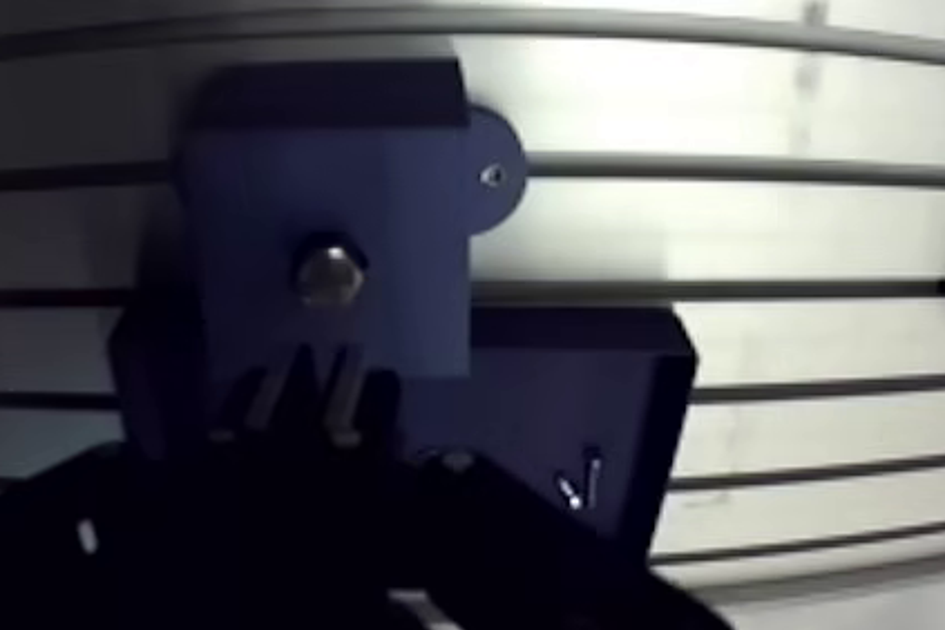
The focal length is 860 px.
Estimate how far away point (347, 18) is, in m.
0.265
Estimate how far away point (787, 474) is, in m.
0.377
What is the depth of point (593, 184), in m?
0.295
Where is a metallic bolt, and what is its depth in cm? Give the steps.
Pixel: (329, 271)
Endpoints: (296, 275), (363, 275)
Size in the image = 363 - 296 = 67 px
Actual size: about 1.7 cm
Distance = focal length * actual size / size in the image = 860 * 1.7 / 67 = 21.8 cm
